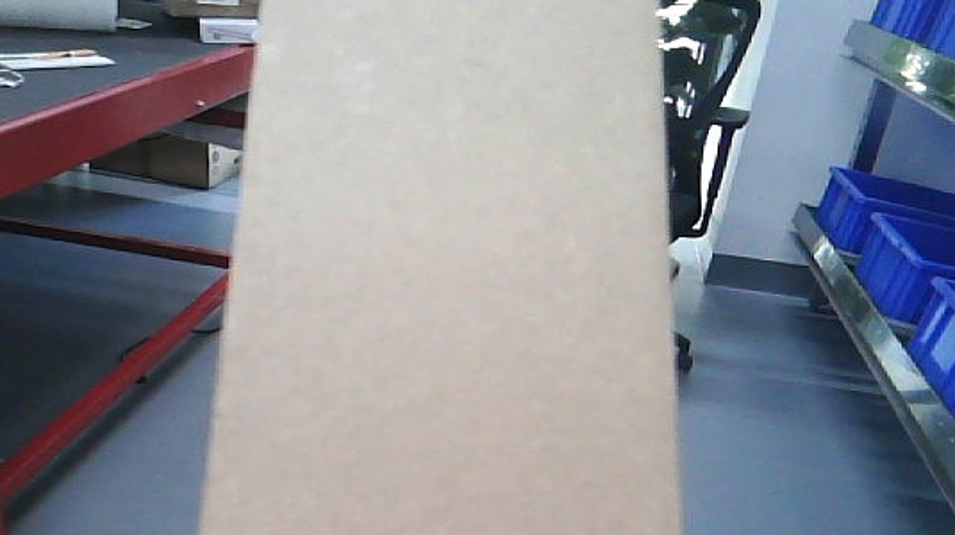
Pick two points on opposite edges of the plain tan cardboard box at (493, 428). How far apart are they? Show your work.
Actual size ~ 4.3 cm
Edge pixels: (213, 428), (673, 428)
Size in pixels = 673 - 213 = 460 px
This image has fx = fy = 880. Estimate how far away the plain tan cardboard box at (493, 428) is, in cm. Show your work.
Distance = focal length * actual size / size in pixels = 880 * 4.3 / 460 = 8.2 cm
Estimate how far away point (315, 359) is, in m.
0.08
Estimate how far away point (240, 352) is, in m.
0.08
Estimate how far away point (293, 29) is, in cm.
9.2
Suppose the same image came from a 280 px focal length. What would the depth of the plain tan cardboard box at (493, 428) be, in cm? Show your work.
Distance = focal length * actual size / size in pixels = 280 * 4.3 / 460 = 2.6 cm
